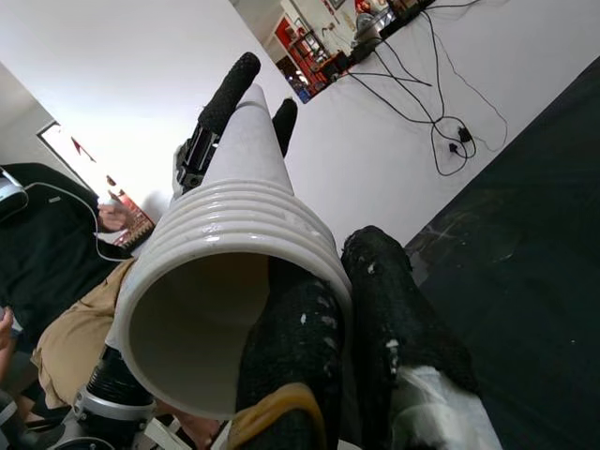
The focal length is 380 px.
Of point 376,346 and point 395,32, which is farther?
point 395,32

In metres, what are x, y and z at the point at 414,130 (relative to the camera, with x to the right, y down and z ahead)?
(0.374, -0.302, 1.271)

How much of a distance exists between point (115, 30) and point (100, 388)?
3.028 feet

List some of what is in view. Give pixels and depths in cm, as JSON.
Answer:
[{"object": "seated person", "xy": [56, 282], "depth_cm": 92.0}]

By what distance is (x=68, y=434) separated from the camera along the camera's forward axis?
27.6cm

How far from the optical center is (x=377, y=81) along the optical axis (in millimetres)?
1213

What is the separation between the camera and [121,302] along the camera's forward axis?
0.238 ft

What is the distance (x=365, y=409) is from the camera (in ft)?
0.221

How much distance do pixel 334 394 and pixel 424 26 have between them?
137.7cm

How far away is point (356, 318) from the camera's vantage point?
0.071m

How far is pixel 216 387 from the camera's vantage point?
0.090m

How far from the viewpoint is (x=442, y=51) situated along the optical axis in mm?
1251

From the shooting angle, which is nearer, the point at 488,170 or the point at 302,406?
the point at 302,406

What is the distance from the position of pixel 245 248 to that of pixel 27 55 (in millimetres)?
1152

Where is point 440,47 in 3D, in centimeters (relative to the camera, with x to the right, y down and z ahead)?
(45.2, -57.5, 124.8)

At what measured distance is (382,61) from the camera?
120.2 cm

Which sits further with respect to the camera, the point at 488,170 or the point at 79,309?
the point at 79,309

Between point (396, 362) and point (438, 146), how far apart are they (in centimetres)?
135.3
